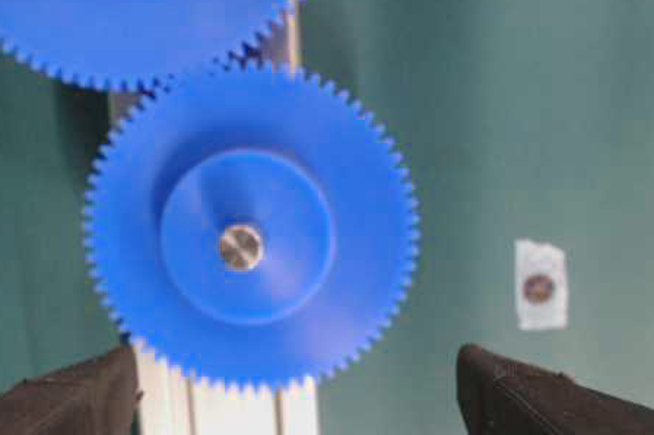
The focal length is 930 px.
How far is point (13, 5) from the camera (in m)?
0.269
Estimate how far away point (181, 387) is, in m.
0.323
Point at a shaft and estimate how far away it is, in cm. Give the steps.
Location: (241, 245)
Edge pixels: (219, 252), (262, 243)
Size in the image = √((262 − 219)² + (252 − 243)²) = 44 px
Real size ≈ 1.2 cm
Depth = focal length × real size ÷ size in the image = 930 × 1.2 ÷ 44 = 25.4 cm
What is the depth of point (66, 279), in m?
0.341
